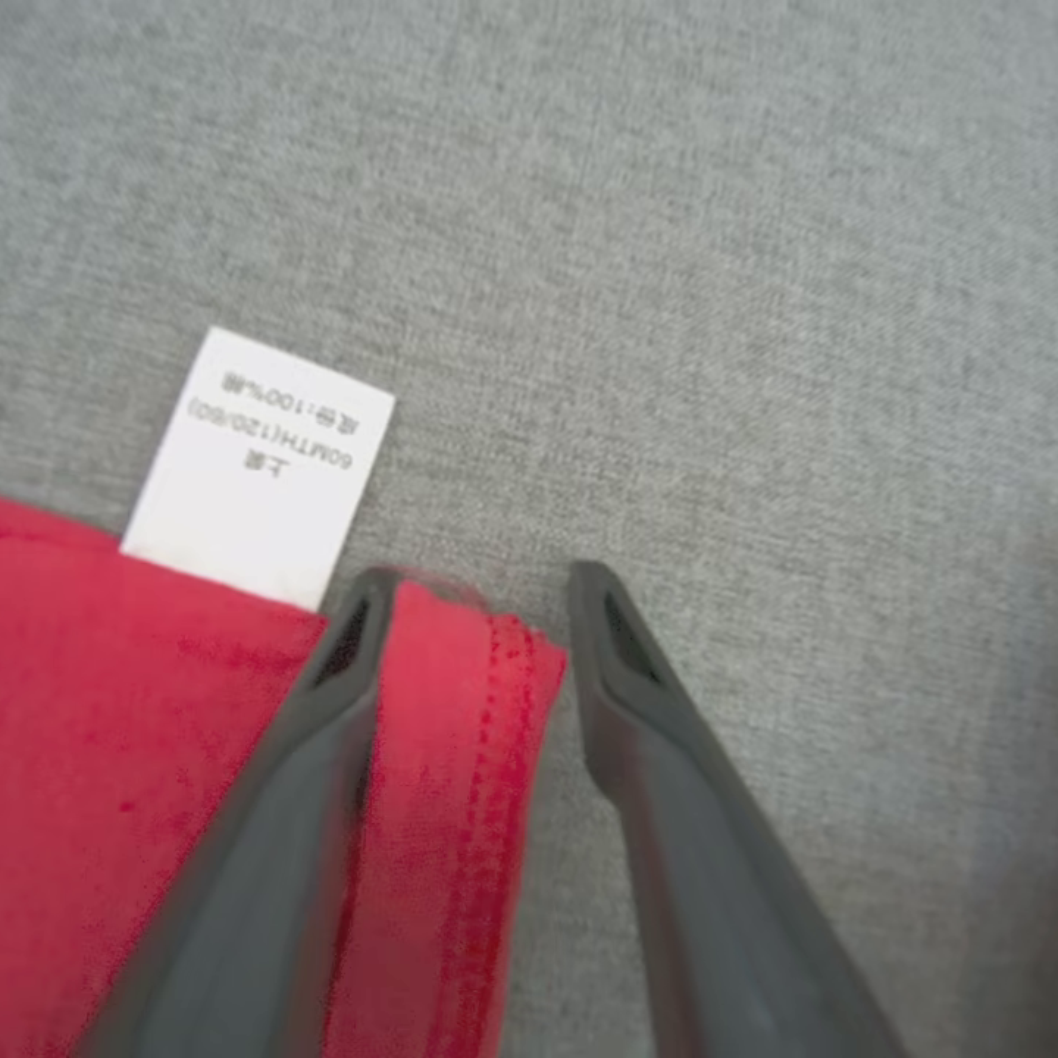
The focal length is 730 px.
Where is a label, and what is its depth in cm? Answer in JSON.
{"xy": [276, 423], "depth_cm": 9.7}
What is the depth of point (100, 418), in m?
0.09
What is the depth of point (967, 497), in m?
0.12
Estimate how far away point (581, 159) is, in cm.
11.2
